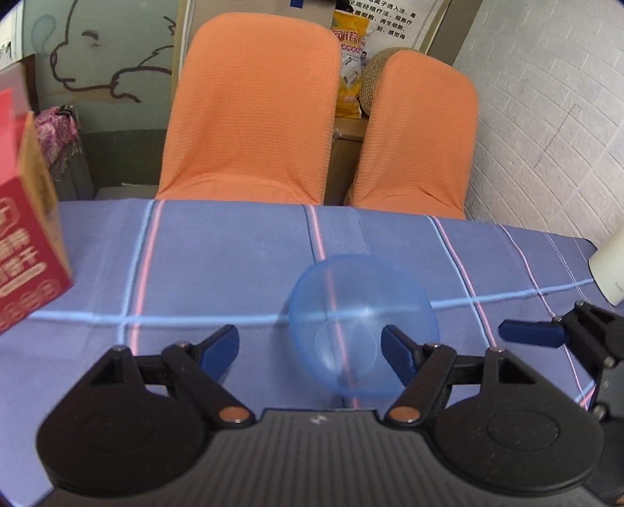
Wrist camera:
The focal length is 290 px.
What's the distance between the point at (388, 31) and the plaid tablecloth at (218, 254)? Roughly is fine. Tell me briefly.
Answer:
roughly 112 cm
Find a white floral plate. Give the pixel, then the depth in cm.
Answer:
I don't see a white floral plate.
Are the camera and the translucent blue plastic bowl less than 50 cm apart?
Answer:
yes
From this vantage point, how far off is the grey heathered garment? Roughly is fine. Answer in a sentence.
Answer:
I can't see the grey heathered garment here.
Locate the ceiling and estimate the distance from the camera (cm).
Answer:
No ceiling in view, so I can't say.
